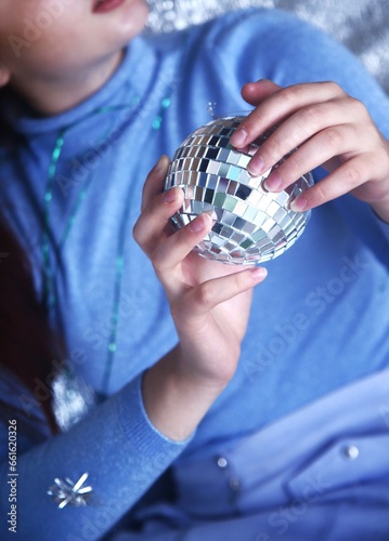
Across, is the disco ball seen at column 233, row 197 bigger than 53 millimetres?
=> yes
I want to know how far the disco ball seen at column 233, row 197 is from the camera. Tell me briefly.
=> 758 millimetres from the camera.
